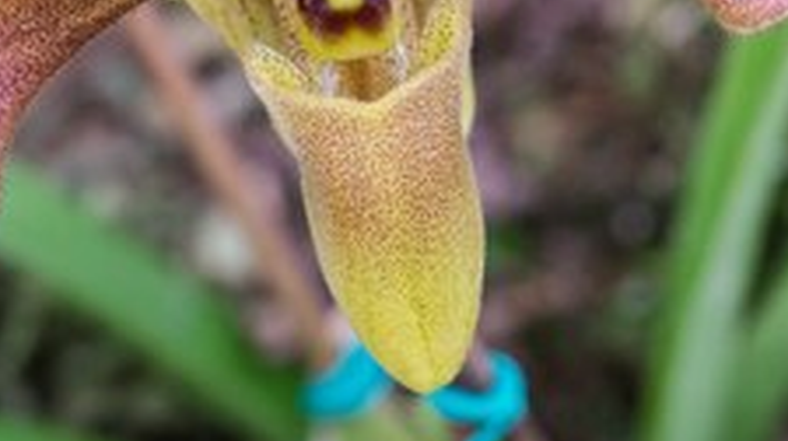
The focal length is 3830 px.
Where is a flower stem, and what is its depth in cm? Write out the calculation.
Location: (232, 183)
Edges: (134, 12), (330, 362)
Size in pixels = sqrt((330 - 134)^2 + (362 - 12)^2) = 401 px
True size: about 3.4 cm
Depth = focal length * true size / size in pixels = 3830 * 3.4 / 401 = 32.5 cm
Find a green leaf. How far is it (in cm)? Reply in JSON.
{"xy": [12, 232], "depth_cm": 33.3}
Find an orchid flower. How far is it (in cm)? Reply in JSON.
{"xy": [316, 1], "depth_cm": 26.5}
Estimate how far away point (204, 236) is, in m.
0.384
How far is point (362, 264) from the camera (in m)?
0.263
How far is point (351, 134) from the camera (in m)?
0.261
